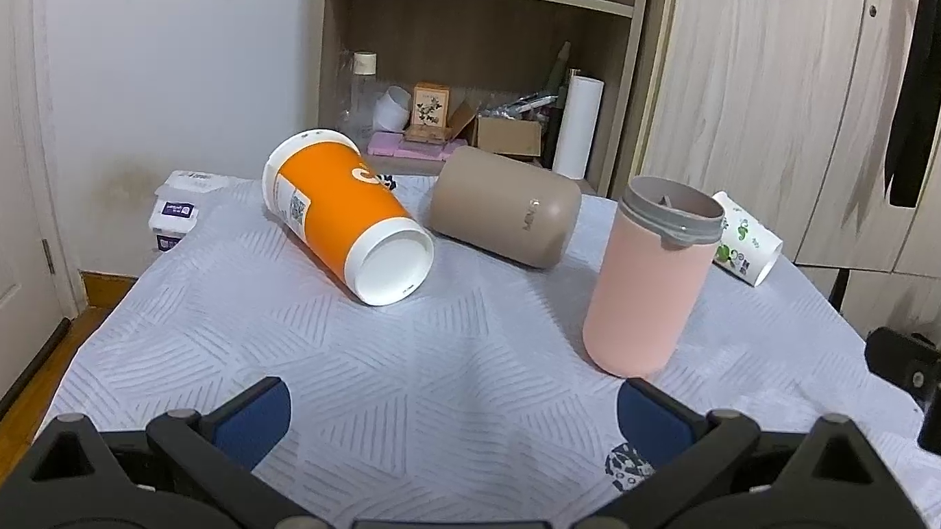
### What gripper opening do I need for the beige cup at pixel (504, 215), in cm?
7.5 cm.

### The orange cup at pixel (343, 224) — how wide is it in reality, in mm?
70 mm.

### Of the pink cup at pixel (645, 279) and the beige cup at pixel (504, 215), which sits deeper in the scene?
The beige cup.

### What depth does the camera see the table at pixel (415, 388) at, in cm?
26.9 cm.

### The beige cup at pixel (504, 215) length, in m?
0.109 m.

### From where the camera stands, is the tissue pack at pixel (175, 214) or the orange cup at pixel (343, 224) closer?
The orange cup.

